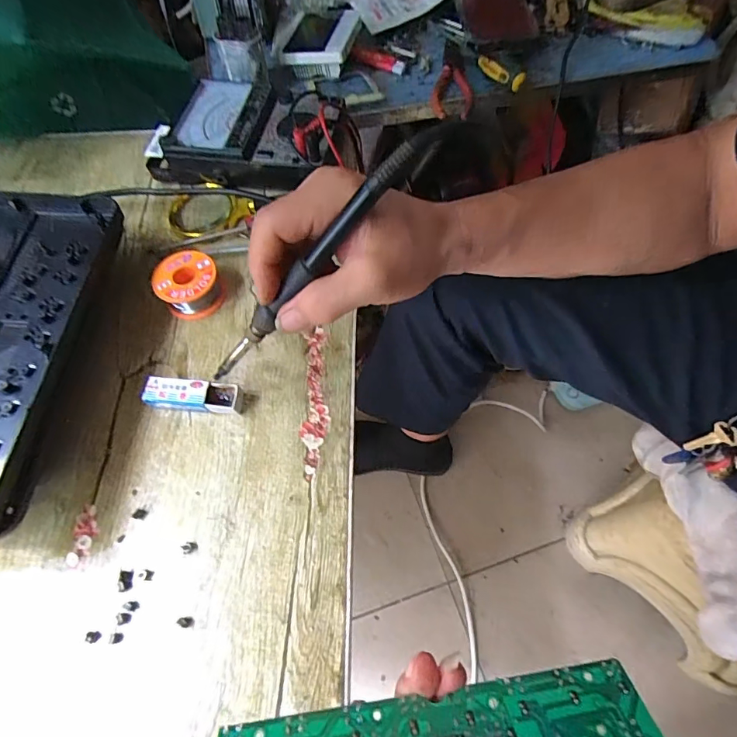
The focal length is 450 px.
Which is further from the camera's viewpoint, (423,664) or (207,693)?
(207,693)

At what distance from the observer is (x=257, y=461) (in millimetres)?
339

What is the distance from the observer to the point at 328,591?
298 mm

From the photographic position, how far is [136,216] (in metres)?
0.462

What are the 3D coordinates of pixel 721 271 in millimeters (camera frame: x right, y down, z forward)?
(275, -76, 351)

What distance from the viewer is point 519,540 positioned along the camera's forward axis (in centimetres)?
75.2

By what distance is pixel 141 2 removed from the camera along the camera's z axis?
0.701 metres

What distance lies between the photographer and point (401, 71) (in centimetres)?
58.1

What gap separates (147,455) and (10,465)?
83mm

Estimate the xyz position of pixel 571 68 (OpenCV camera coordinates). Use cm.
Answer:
(26.5, -39.1, 58.8)

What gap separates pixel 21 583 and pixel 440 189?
2.927 ft

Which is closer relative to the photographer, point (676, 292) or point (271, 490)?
point (271, 490)

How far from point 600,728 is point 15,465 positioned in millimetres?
371

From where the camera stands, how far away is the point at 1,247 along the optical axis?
0.368m

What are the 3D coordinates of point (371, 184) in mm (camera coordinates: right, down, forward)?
(2, -94, 230)

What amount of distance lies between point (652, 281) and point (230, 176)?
15.78 inches

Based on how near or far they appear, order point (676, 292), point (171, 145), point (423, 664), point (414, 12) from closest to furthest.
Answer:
1. point (423, 664)
2. point (676, 292)
3. point (171, 145)
4. point (414, 12)

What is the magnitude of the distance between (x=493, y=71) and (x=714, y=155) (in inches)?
12.54

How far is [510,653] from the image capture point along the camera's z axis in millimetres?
675

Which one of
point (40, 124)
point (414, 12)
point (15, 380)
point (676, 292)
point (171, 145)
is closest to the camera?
point (15, 380)

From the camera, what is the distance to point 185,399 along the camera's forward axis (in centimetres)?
34.3

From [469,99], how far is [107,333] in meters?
0.486

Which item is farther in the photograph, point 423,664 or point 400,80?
point 400,80
